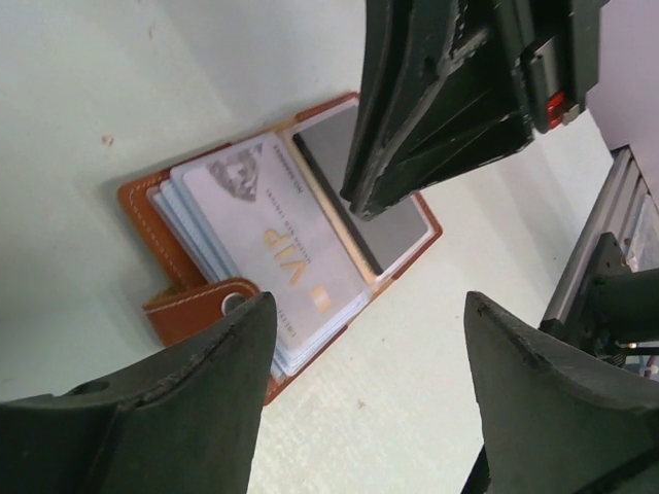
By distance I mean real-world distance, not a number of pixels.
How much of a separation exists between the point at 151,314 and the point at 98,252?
3.0 cm

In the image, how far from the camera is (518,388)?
0.09 meters

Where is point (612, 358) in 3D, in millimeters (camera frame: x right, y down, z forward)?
(248, 98, 363)

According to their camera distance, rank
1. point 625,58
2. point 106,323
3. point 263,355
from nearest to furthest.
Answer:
point 263,355
point 106,323
point 625,58

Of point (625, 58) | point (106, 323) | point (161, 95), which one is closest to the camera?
point (106, 323)

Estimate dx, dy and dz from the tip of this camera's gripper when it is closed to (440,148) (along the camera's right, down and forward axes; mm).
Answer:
(32, -58, 28)

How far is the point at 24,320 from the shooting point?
0.15 metres

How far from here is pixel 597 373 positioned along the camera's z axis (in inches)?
2.93

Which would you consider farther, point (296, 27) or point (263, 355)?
point (296, 27)

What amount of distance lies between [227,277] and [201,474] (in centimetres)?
10.2

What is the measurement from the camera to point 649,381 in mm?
69

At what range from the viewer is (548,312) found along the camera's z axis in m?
0.35

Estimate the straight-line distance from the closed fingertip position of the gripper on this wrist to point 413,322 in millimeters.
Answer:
114

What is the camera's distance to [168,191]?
0.18m

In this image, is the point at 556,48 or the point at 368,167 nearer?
the point at 556,48

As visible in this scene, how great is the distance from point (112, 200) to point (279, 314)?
7.8 cm

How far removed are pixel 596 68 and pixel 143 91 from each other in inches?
6.95

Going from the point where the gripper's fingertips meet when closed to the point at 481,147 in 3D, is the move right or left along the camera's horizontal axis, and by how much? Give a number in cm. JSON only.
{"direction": "right", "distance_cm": 4.9}

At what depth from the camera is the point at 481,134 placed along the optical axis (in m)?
0.17

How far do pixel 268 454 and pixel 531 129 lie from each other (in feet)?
0.56

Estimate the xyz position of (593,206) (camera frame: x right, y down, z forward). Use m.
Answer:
(0.298, -0.046, 0.471)

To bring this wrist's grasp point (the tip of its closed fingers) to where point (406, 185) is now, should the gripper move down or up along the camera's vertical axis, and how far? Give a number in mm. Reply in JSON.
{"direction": "up", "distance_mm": 45}

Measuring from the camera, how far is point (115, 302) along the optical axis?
16.9 centimetres

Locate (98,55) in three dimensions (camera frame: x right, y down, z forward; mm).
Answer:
(-92, -77, 187)

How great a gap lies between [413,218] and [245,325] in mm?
164

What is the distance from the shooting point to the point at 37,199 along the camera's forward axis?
163 mm

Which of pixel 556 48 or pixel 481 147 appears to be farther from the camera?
pixel 481 147
